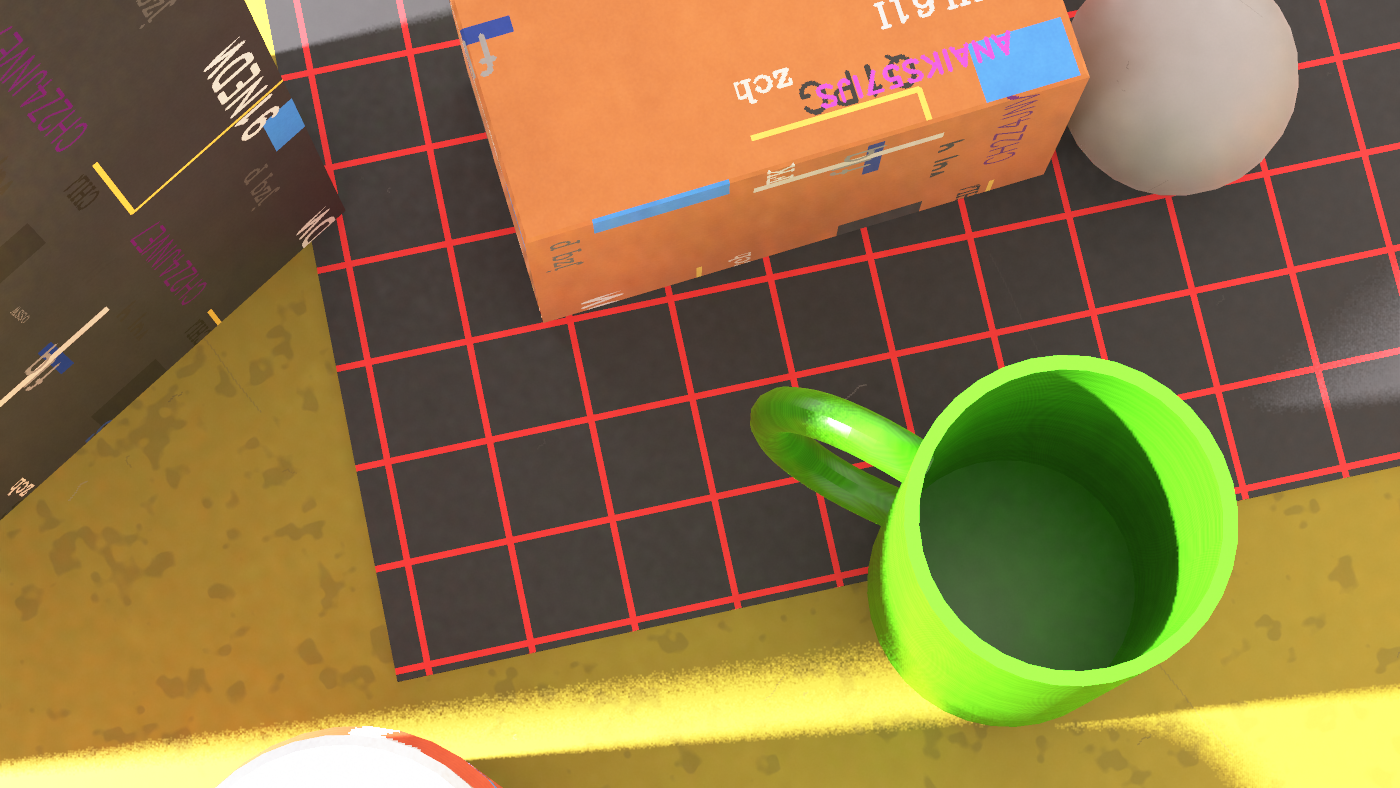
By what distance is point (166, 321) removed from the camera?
63.0cm

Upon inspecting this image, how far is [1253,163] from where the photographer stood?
0.638 meters

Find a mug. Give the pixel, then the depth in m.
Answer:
(1026,530), 0.650 m

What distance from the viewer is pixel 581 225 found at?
23.06 inches

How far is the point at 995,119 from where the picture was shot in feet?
1.981

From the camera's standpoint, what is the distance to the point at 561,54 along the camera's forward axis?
59.3cm

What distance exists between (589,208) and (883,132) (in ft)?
0.217

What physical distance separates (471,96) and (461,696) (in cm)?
14.9

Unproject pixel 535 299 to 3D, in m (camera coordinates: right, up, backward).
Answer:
(-0.040, 0.023, -0.664)

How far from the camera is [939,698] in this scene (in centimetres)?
62.9

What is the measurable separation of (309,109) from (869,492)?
0.172 meters

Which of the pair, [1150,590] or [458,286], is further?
[458,286]

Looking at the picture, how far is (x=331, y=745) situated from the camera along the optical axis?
49.7 cm

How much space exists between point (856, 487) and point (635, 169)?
94mm

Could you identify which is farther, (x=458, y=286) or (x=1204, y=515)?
(x=458, y=286)

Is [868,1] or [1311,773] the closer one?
[868,1]

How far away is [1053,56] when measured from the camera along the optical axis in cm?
59.3

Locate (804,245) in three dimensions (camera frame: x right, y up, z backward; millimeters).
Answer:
(26, 37, -667)
